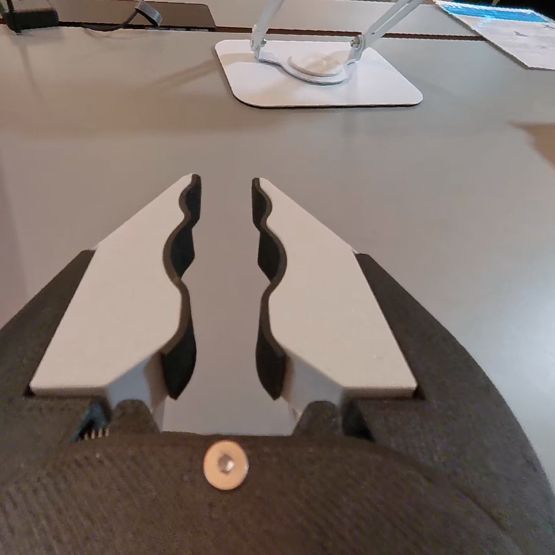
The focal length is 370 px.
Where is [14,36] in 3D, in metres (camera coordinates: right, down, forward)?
(-0.309, -0.284, 0.354)

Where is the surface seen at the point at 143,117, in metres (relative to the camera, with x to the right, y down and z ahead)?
(-0.126, -0.151, 0.310)

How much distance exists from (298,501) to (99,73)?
0.426m

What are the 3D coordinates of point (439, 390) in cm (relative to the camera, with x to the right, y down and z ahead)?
(2.7, 1.8, 7.2)

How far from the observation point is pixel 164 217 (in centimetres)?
10.2

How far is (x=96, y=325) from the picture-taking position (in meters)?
0.073

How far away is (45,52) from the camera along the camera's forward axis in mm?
346

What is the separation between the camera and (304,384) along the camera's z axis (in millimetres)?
75

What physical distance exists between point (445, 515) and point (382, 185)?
0.292 meters

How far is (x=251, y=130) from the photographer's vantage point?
0.330 meters

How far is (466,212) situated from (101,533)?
1.080 feet

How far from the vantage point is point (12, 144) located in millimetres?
259

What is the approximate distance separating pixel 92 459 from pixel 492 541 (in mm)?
51

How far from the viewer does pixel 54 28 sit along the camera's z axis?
0.383 meters

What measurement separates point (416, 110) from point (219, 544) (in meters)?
0.449

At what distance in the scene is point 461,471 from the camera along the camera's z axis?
0.206 feet

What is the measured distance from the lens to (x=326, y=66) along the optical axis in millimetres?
410
